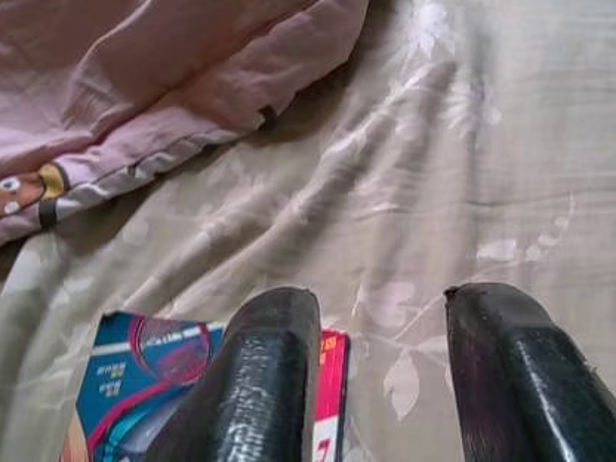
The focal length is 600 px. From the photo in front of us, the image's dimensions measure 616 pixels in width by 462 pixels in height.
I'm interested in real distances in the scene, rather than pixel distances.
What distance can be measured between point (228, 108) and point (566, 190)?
0.814ft

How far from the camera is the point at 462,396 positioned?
0.299 feet

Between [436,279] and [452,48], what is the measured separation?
20.7 centimetres

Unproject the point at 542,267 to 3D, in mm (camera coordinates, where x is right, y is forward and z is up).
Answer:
(149, 365, -23)

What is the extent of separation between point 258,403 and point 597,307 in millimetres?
336

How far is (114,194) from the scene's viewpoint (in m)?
0.429

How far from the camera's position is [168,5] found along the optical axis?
43.3cm

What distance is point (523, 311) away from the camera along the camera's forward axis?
8.1 cm

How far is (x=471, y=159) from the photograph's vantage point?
1.365 feet

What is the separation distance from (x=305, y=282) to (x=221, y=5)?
0.680ft

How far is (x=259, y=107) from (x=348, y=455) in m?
0.256

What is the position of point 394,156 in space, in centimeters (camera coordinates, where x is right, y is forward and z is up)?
(6.2, 42.4, 5.3)

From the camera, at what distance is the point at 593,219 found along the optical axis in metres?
0.377

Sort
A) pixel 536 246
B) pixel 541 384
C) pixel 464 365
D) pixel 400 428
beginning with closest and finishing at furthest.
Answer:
pixel 541 384, pixel 464 365, pixel 400 428, pixel 536 246

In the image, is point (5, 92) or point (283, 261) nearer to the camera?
point (283, 261)

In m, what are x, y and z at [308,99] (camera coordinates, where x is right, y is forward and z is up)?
(0.001, 0.464, 0.100)

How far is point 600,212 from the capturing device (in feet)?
1.245

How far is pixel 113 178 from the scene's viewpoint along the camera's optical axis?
428mm

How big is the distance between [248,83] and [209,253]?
5.18 inches

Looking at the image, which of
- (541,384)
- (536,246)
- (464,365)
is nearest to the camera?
(541,384)

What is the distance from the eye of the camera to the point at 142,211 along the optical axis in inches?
16.96

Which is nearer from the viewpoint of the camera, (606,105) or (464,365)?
(464,365)
